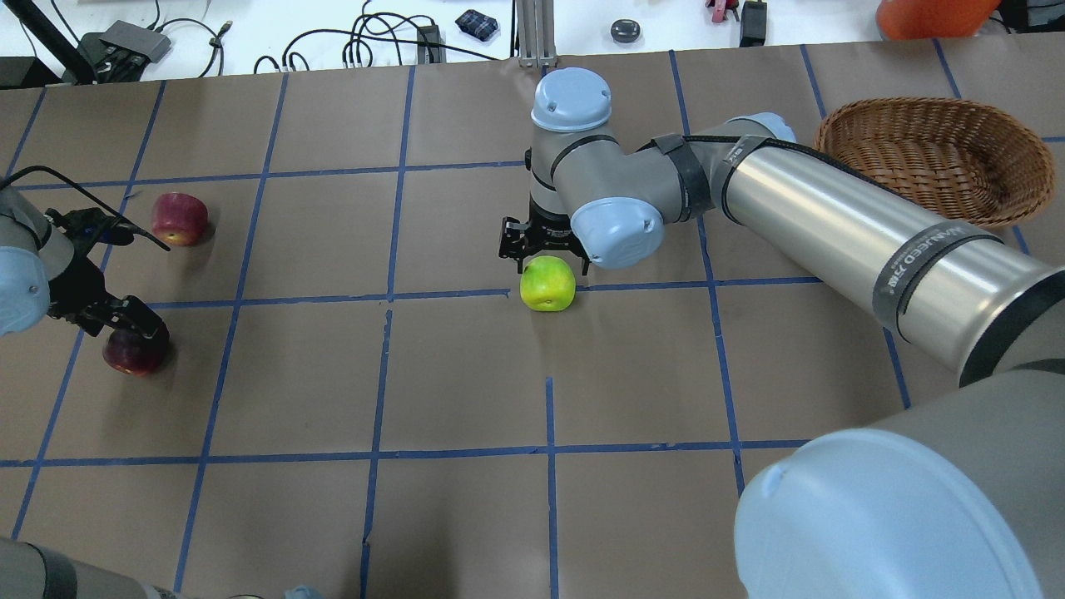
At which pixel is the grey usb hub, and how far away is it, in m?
(121, 53), 1.223 m
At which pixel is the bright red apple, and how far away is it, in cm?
(179, 219), 90.3 cm
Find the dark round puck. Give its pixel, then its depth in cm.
(625, 30), 117.5 cm
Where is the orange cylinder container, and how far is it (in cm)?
(896, 20), 110.8 cm
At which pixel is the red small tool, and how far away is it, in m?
(718, 8), 1.204 m
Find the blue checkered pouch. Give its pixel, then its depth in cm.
(482, 27), 120.8 cm
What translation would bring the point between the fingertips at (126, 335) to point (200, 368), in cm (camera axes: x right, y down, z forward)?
7.3, 5.3, 5.3
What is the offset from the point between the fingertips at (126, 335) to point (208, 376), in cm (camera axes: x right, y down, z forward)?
8.7, 6.3, 4.8
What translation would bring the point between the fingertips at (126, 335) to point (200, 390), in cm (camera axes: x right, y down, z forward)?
8.2, 8.2, 3.4
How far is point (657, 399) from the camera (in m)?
0.804
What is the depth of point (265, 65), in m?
1.195
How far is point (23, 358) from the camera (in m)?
0.885
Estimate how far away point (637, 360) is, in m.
0.830
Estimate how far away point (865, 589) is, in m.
0.188
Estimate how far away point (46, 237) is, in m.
0.634
